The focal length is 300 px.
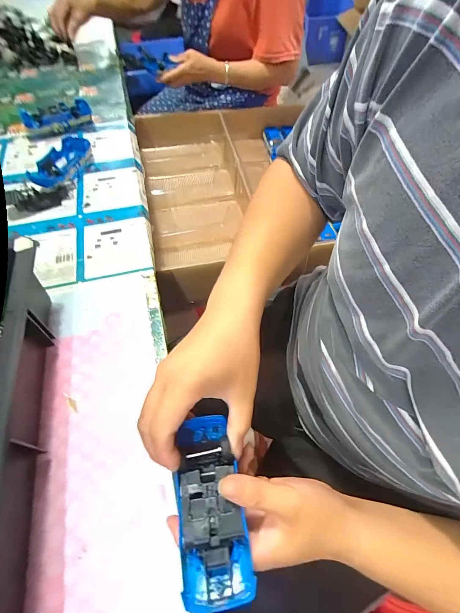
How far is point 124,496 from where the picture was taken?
300 millimetres

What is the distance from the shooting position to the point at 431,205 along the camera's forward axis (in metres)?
0.185

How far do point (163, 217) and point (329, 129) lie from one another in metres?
0.614

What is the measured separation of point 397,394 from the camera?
267 millimetres

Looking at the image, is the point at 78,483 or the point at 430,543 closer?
the point at 430,543

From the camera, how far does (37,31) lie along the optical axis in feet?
3.542

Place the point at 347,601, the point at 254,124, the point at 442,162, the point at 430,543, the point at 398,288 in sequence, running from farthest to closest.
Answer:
the point at 254,124 > the point at 347,601 > the point at 430,543 > the point at 398,288 > the point at 442,162

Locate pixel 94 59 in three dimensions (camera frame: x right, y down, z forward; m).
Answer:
(-0.496, -0.902, 1.113)

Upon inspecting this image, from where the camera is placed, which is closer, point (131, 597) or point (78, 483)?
point (131, 597)

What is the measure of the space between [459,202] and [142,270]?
0.380 metres

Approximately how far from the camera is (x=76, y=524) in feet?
0.936

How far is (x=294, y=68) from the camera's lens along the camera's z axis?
2.888 feet

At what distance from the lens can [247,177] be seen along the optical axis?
2.495 ft

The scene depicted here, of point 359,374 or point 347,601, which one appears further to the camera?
point 347,601

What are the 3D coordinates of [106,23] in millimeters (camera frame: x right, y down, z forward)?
(-427, -978, 1053)

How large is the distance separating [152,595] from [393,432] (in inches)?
10.07

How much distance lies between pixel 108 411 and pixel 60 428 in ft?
0.165

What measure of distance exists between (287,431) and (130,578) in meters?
0.247

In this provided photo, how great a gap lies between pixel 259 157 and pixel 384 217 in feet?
2.685

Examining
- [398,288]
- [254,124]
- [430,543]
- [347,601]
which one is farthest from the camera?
[254,124]

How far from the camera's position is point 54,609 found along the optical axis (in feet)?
0.844

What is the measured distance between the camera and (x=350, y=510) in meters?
0.260

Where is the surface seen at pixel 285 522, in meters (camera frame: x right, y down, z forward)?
(0.043, 0.169, 0.238)
